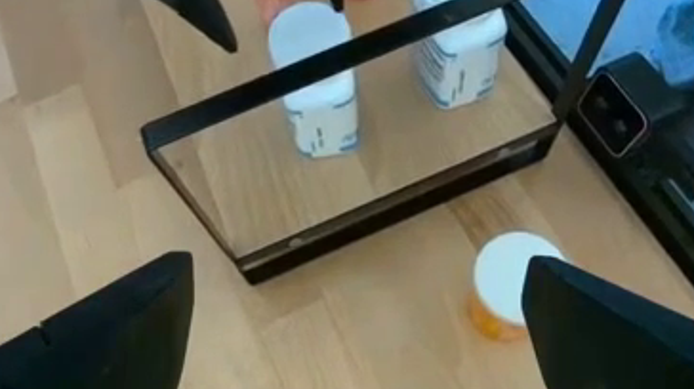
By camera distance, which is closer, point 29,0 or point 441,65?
point 441,65

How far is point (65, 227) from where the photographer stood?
40.1 cm

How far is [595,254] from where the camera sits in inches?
14.66

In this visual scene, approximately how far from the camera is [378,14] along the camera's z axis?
15.60 inches

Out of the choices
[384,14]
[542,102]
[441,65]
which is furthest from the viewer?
[384,14]

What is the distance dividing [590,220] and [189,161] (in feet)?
0.847

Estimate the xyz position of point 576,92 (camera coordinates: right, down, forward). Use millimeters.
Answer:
(119, -54, 329)

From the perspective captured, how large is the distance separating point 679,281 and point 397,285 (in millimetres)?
160

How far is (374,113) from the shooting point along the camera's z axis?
36.7 centimetres

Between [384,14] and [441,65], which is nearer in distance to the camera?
[441,65]

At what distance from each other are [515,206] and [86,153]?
291 millimetres

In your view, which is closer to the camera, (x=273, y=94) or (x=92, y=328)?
(x=92, y=328)

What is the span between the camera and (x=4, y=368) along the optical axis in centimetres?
6.4

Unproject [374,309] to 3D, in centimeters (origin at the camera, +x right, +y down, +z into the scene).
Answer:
(1.5, 6.8, 36.6)

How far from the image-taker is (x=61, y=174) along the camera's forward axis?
1.370 feet

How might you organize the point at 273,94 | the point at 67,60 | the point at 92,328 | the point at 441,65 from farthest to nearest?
the point at 67,60 → the point at 441,65 → the point at 273,94 → the point at 92,328

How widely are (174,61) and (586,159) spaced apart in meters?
0.271

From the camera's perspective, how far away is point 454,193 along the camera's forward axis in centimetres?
38.5

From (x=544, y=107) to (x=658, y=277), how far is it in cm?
11.7

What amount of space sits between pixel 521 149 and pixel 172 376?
0.307 meters

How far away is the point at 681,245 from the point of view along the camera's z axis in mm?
368

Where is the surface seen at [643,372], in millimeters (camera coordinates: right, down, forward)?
(35, 21, 77)

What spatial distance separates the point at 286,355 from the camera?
35.9 cm
